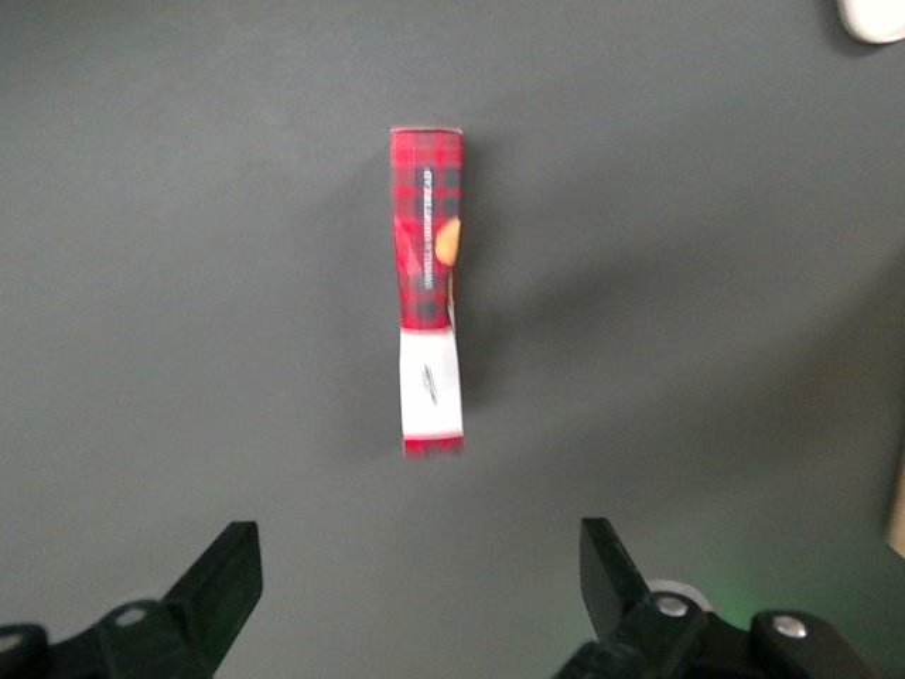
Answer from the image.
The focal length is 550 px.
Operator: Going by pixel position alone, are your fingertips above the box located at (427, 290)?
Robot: no
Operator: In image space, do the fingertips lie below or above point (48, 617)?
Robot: above
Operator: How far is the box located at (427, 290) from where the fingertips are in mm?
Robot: 199 millimetres
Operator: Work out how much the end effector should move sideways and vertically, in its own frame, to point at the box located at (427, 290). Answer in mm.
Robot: 5 millimetres left and 57 millimetres up
